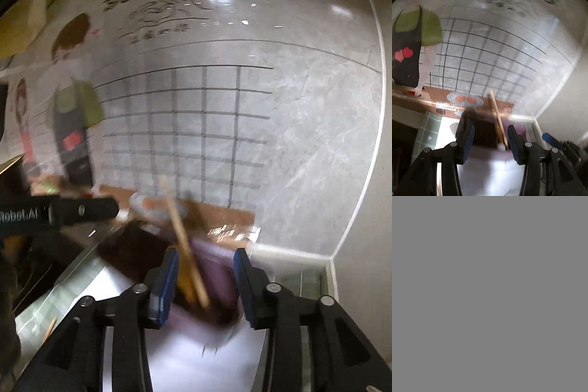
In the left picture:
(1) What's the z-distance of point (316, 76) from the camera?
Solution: approx. 0.140 metres
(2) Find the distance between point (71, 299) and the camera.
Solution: approx. 0.232 metres
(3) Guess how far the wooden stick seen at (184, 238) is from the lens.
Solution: approx. 0.217 metres
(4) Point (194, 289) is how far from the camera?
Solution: approx. 0.189 metres
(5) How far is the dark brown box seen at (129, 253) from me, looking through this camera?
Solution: approx. 0.234 metres
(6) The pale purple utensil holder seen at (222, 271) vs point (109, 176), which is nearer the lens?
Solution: the pale purple utensil holder seen at (222, 271)
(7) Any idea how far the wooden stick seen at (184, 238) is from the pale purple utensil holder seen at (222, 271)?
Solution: approx. 0.059 metres
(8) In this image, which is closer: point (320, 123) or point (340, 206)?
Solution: point (320, 123)
